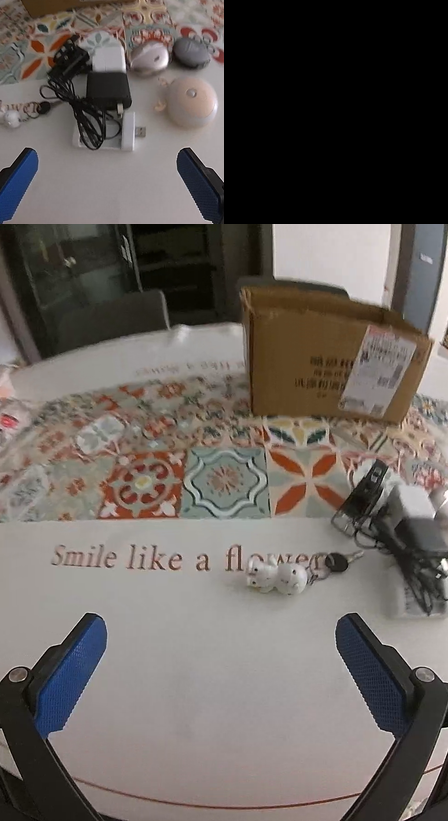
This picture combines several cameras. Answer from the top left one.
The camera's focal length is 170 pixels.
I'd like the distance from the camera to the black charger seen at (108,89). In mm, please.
approximately 213 millimeters
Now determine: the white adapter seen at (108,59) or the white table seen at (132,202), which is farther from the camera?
the white adapter
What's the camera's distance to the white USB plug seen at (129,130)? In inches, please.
approximately 8.0 inches
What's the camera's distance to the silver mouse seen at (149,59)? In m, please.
approximately 0.224 meters
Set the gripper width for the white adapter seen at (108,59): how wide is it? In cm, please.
approximately 4.5 centimeters
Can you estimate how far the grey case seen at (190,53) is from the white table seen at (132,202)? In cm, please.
approximately 21.5 centimeters
